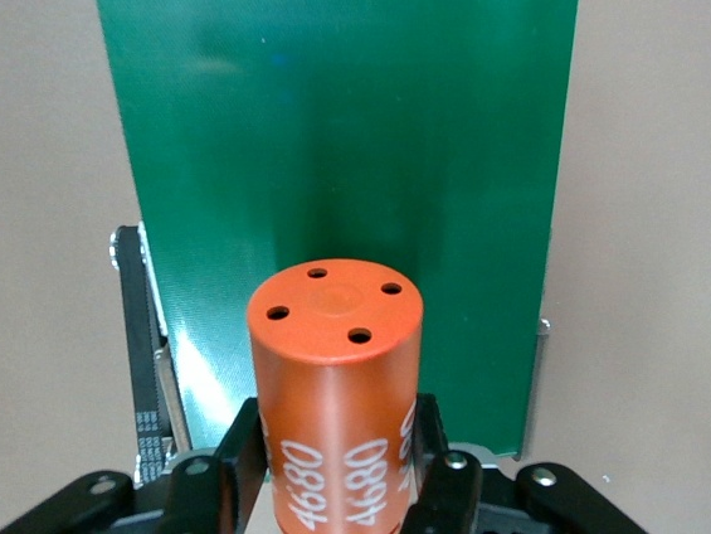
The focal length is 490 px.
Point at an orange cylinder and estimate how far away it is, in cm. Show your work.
Position in the image: (335, 323)
Endpoints: (258, 396), (415, 396)
Size in pixels = 415 - 258 = 157 px
Real size ≈ 4.0 cm
Depth = focal length × real size / size in pixels = 490 × 4.0 / 157 = 12.5 cm
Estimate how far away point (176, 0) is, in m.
0.145
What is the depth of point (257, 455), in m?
0.141
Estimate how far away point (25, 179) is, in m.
0.228
